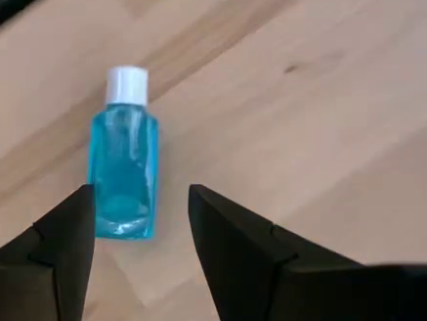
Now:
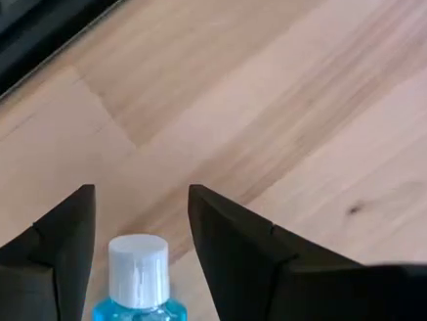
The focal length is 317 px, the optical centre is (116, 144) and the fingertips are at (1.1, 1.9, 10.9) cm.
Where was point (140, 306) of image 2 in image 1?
[124, 102]
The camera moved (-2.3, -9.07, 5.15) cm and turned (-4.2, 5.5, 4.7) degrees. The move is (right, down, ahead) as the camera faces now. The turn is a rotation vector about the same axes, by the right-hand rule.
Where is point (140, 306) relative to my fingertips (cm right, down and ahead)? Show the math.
In image 1: (124, 102)
Lens distortion: small
Corrected for the turn = (124, 102) rotated by (4.2, -5.5, -4.7) degrees = (89, 79)
Parallax in y = 79 - 306 = -227 px
Pixels from centre = 79 - 144 = -65 px
Depth = (focal length * move down - pixels from centre * move ahead) / parallax = (317 * (-9.07) - (-65) * 5.15) / (-227) = (-2875.19 - (-334.75)) / (-227) = -2540.44 / (-227) = 11.2 cm
Right of the camera = (x - centre x) * depth / focal length = (140 - 116) * 11.2 / 317 = 0.8 cm
Down from the camera = (y - centre y) * depth / focal length = (306 - 144) * 11.2 / 317 = 5.7 cm
From the fingertips = (right, down, depth) - fingertips = (0.8, 5.7, 11.2) - (1.1, 1.9, 10.9) = (-0.3, 3.8, 0.3) cm
Between the fingers? no
